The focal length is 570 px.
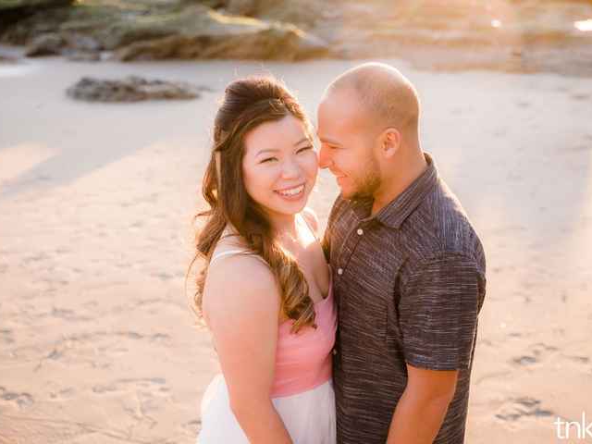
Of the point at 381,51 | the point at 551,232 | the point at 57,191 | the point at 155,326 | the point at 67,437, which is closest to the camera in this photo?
the point at 67,437

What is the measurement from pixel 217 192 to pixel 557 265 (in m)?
4.26

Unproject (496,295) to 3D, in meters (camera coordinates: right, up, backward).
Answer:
(1.77, -0.65, -5.00)

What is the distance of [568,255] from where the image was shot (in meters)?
5.59

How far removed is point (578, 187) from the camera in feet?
23.3

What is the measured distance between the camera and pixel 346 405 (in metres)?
2.37

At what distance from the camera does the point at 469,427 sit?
3633mm

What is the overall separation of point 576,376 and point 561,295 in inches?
44.0

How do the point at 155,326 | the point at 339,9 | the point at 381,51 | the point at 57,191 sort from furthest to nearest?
the point at 339,9 → the point at 381,51 → the point at 57,191 → the point at 155,326

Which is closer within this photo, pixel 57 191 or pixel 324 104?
pixel 324 104

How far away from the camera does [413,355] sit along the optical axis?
196 centimetres

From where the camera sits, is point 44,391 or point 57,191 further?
point 57,191

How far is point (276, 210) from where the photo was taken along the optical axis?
2.31 meters

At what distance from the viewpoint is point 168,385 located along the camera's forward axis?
4134mm

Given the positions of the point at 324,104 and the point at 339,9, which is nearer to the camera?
the point at 324,104

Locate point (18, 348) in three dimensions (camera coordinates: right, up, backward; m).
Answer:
(-2.20, -1.00, -4.56)

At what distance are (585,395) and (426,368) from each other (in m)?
2.51

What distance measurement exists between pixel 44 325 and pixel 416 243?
3.92 metres

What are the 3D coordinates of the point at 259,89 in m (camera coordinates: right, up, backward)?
(-0.14, 0.51, -2.18)

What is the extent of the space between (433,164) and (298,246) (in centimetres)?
68

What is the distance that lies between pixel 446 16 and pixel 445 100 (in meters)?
8.07

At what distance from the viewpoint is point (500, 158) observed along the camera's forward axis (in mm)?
8237

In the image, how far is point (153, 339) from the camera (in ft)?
15.2
